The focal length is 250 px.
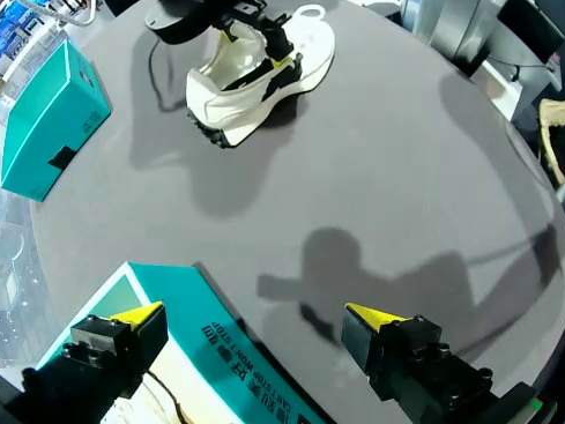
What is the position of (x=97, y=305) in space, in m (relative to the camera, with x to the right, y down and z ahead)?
(-0.181, 0.092, 0.177)

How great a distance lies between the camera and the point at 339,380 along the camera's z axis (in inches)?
10.22

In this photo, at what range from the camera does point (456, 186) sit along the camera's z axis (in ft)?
0.979

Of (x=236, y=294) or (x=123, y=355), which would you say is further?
(x=236, y=294)

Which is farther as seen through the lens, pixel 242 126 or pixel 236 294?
pixel 242 126

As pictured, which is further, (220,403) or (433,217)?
(433,217)

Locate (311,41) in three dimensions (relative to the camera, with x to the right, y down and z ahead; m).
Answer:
(0.050, -0.269, 0.315)

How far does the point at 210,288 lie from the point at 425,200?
317 mm

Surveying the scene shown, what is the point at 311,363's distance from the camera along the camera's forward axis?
0.884 feet

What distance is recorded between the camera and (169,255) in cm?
32.0

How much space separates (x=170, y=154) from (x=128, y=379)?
0.360 metres

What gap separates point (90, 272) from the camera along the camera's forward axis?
32.9 cm

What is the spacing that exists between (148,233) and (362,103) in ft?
1.269

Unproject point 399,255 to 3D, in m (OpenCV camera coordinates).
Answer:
(0.152, 0.055, 0.289)

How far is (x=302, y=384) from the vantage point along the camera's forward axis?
0.263 meters

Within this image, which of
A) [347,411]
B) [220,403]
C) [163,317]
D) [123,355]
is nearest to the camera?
[123,355]

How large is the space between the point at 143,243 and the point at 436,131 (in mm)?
491

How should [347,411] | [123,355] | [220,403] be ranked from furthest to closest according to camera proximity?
1. [347,411]
2. [220,403]
3. [123,355]

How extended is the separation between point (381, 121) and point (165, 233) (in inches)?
14.31

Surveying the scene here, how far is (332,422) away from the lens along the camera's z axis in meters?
0.243

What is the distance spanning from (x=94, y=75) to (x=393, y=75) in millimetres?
731

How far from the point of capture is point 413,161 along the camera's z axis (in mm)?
314

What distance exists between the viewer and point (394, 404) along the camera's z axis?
239mm
